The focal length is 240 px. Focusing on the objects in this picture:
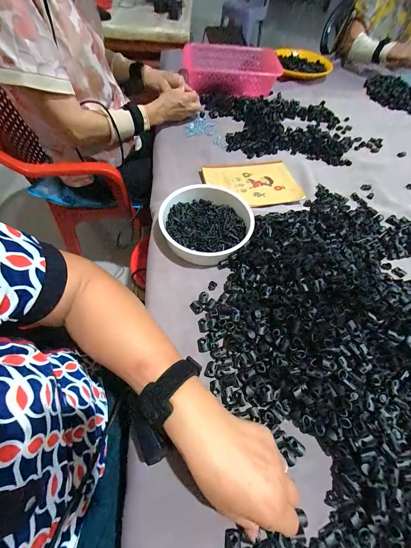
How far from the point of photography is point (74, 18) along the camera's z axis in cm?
44.3

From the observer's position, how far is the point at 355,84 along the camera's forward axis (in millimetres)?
840

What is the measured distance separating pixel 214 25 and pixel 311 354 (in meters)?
2.404

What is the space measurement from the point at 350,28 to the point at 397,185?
0.788m

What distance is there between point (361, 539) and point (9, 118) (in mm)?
885

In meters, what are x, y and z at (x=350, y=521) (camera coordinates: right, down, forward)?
(0.153, 0.260, 0.248)

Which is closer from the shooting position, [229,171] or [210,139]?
[229,171]

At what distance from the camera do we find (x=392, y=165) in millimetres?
625

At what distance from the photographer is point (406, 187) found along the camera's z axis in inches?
22.65

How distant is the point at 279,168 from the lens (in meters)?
0.567

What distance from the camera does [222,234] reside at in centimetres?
42.0

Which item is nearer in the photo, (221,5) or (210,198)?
(210,198)

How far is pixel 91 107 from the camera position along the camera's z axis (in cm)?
50.7

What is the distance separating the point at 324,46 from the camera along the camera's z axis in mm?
1095

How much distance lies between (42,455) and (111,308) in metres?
0.141

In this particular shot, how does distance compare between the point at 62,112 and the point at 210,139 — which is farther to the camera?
the point at 210,139

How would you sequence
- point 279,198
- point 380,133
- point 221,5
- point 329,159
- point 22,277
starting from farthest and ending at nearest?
point 221,5, point 380,133, point 329,159, point 279,198, point 22,277

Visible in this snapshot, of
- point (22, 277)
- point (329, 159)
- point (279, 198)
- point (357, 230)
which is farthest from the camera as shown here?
point (329, 159)

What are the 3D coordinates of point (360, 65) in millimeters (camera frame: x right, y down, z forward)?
(607, -815, 919)

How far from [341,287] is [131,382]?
29.3cm

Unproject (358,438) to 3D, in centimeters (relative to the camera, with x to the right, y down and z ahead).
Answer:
(18.0, 19.4, 27.8)

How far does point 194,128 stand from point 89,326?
0.610 meters

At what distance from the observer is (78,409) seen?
29.0cm
